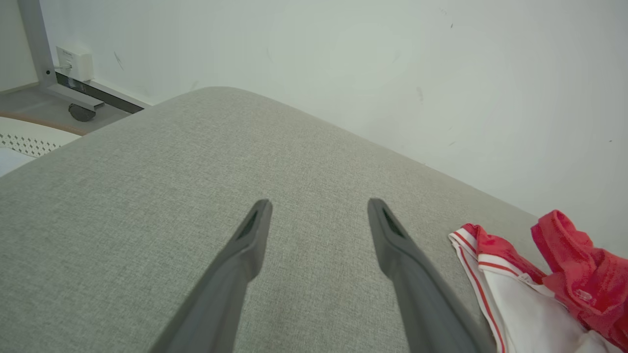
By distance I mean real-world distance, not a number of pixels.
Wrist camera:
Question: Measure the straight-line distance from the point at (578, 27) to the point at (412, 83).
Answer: around 32.9 centimeters

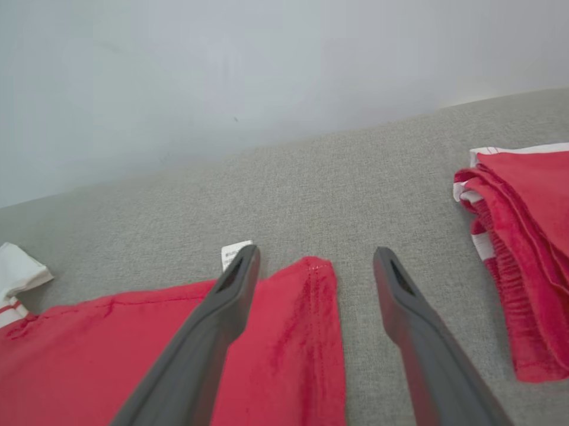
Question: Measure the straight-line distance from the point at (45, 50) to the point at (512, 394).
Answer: around 70.1 centimeters

